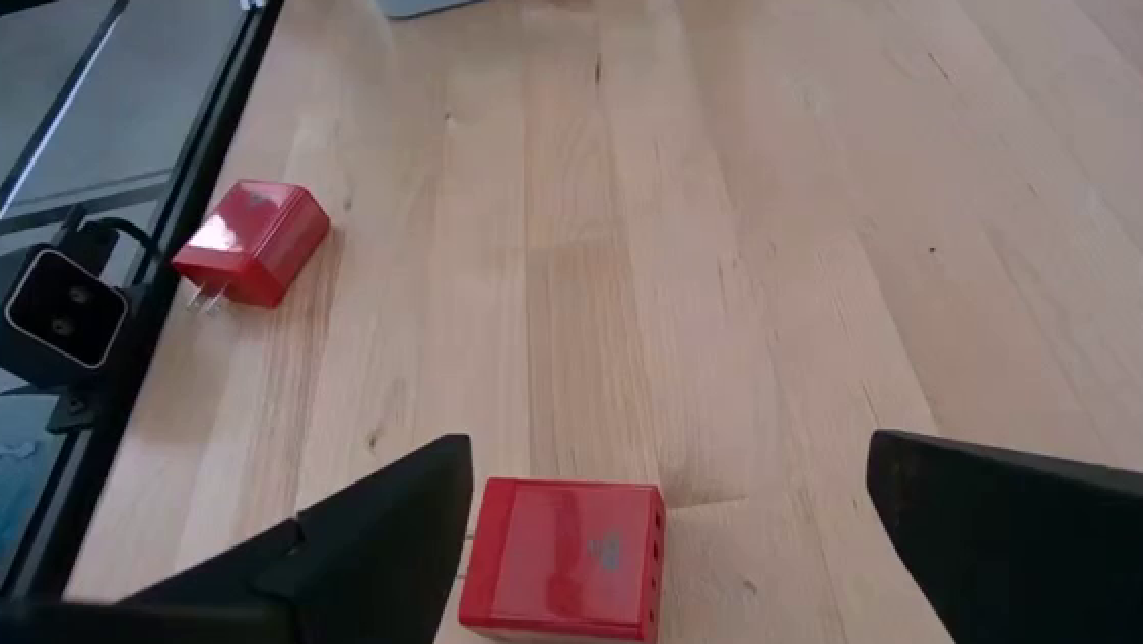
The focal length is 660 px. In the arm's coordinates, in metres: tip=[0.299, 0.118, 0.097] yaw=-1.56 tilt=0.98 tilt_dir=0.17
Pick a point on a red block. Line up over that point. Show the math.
Red block: at (561, 561)
Going straight down, the gripper lands at: (733, 618)
Offset right in the picture ≈ -0.046 m
Offset up in the picture ≈ 0.011 m
Picture right, in the arm's axes = (cos(yaw), sin(yaw)) = (cos(-1.56), sin(-1.56)) = (0.011, -1.000)
Picture up, in the arm's axes = (-sin(yaw), cos(yaw)) = (1.000, 0.011)
Move = offset right × picture right + offset up × picture up = -0.046 × (0.011, -1.000) + 0.011 × (1.000, 0.011) = (0.010, 0.046) m
Target = tip + move = (0.299, 0.118) + (0.010, 0.046) = (0.309, 0.164) m
Length of the move = √(0.010² + 0.046²) = 0.047 m
Lined up already (within 0.02 m)? 0.047 ≥ 0.02, so no
